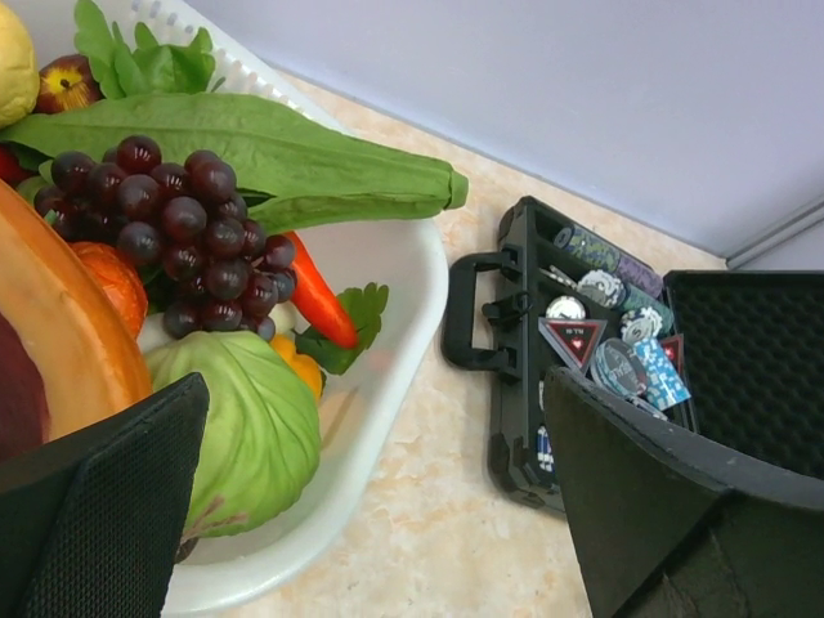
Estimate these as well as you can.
Looking through the camera, the white basket at column 386, row 251 is about 367 mm away.
The approach-axis offset between the TCP and the carrot at column 314, row 299 is 162 mm.
To bring the tool in line with the carrot at column 314, row 299, nudge it left.
Compared with the fingertips, the white basket at column 386, row 251 sits off to the side by 5 mm to the right.
